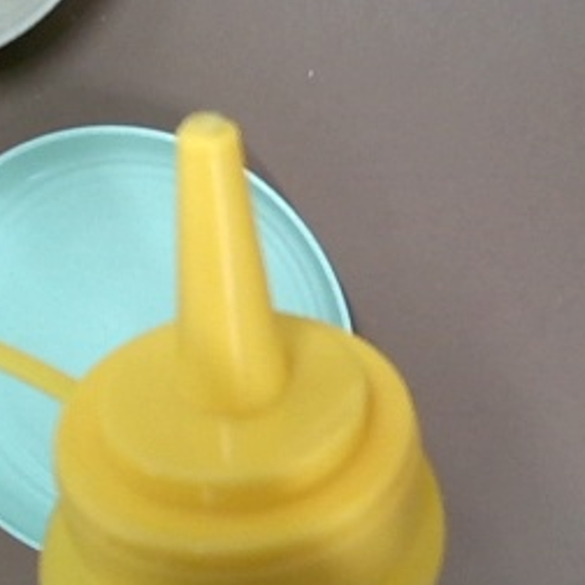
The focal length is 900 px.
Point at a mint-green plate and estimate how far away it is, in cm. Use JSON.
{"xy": [49, 256], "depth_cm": 39.7}
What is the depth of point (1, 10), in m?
0.373
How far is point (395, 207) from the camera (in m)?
0.387
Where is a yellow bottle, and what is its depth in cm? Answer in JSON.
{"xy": [244, 542], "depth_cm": 8.5}
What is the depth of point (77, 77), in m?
0.386
